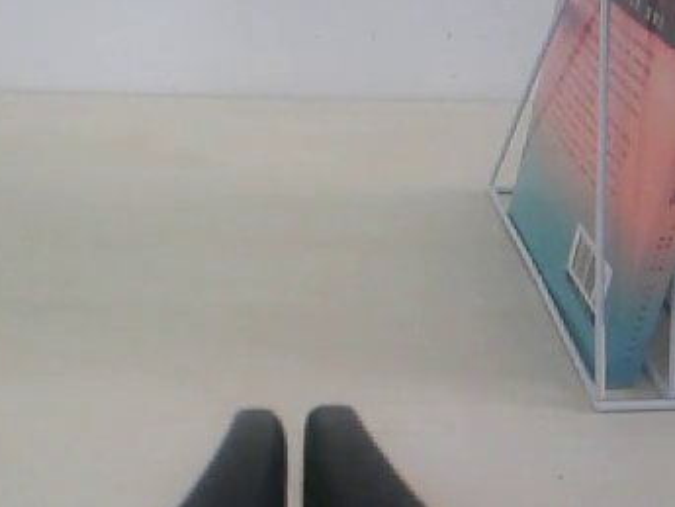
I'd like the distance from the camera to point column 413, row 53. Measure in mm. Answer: Looks like 683 mm.
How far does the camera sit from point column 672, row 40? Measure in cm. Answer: I'd say 38.7 cm.
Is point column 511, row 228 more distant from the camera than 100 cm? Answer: No
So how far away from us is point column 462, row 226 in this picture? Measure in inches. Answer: It's 21.9 in away.
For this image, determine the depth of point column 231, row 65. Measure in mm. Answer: Looks like 678 mm.
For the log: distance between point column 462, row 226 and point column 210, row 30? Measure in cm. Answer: My estimate is 23.7 cm.
